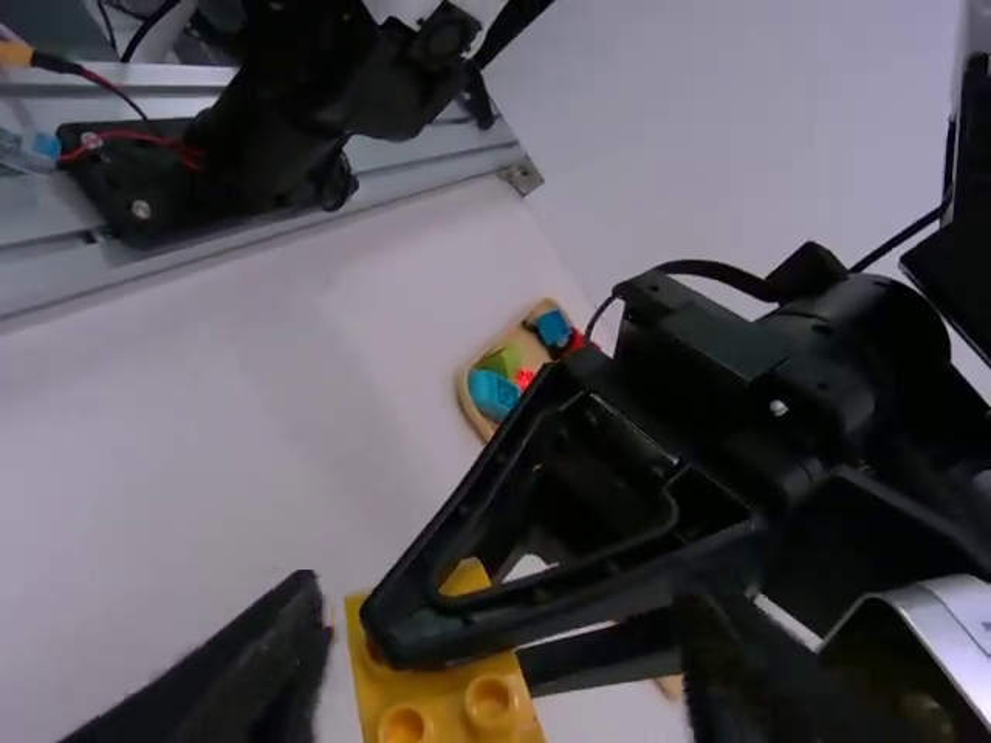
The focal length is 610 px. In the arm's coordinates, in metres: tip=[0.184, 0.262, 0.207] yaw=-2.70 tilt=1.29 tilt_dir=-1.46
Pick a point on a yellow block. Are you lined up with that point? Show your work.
Yellow block: at (476, 703)
Where the gripper would land if it went straight down: (357, 646)
Offset right in the image ~ 0.023 m
Offset up in the image ~ -0.008 m
Image right, in the arm's axes = (cos(yaw), sin(yaw)) = (cos(-2.70), sin(-2.70)) = (-0.904, -0.427)
Image up, in the arm's axes = (-sin(yaw), cos(yaw)) = (0.427, -0.904)
Move = offset right * image right + offset up * image up = 0.023 * (-0.904, -0.427) + (-0.008) * (0.427, -0.904) = (-0.024, -0.003) m
New position = tip + move = (0.184, 0.262) + (-0.024, -0.003) = (0.160, 0.259) m
Length of the move = sqrt((-0.024)**2 + (-0.003)**2) = 0.024 m
Lined up (within 0.02 m)? 0.024 >= 0.02, so no
